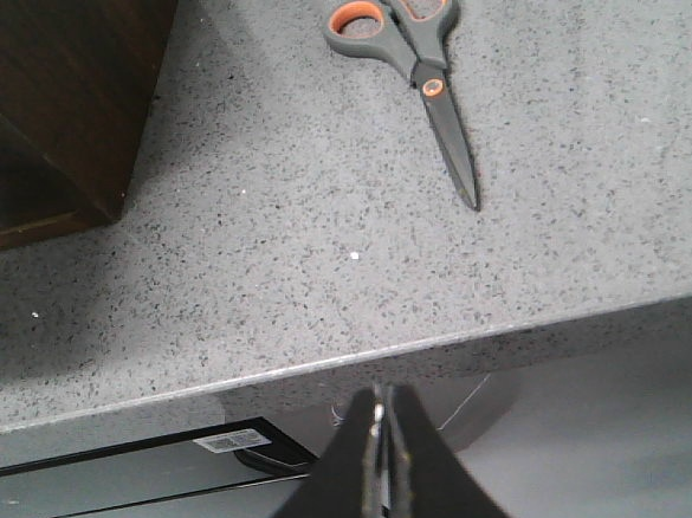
The fingertips would come level with the scissors located at (406,40) after a forward move of 26.6 centimetres.
The vertical component of the scissors located at (406,40)'s offset from the gripper axis, in the wrist image, is 7.8 centimetres up.
The sideways correction needed to align the end effector with the scissors located at (406,40) is 1.7 centimetres right.
